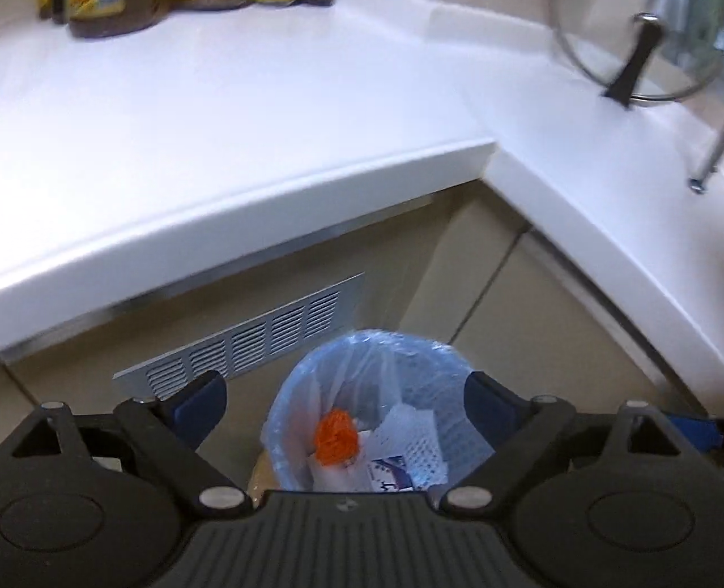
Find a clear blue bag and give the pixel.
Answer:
(416,369)

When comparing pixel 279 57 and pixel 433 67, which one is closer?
pixel 279 57

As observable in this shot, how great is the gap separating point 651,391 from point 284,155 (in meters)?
0.331

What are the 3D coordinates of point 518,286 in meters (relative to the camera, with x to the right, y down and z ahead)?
(0.145, -0.006, 0.374)

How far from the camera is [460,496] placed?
0.205 ft

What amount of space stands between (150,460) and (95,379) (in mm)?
231

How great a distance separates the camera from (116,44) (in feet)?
1.026

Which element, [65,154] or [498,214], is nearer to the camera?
[65,154]

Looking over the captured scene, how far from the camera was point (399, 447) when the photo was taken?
18.61 inches

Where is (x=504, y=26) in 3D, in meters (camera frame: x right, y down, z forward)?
(0.215, -0.391, 0.509)

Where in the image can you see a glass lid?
(634,30)

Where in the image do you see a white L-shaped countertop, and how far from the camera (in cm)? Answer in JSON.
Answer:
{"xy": [221, 103], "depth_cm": 26.0}

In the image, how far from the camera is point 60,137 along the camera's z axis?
205mm

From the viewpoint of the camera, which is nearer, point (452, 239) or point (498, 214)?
point (498, 214)

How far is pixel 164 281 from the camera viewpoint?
0.647 ft

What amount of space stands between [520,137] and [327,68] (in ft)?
0.592

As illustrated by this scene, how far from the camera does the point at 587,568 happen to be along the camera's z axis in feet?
0.140

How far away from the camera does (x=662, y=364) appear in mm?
266

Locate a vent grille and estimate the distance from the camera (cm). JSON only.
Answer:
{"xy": [249, 343], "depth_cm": 34.4}

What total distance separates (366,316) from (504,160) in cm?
22.1

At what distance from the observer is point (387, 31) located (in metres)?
0.467
